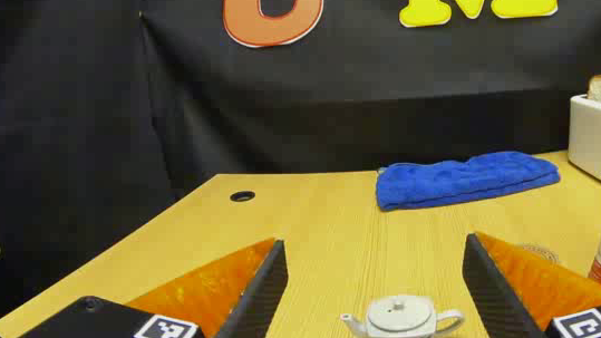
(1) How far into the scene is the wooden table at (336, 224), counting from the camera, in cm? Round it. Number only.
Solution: 56
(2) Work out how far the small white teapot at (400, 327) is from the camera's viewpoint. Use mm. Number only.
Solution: 236
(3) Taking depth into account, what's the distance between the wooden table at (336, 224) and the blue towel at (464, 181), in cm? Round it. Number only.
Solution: 23
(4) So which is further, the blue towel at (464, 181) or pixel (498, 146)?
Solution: pixel (498, 146)
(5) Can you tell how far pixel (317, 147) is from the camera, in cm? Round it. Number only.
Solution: 80
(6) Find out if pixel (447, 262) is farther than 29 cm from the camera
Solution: yep
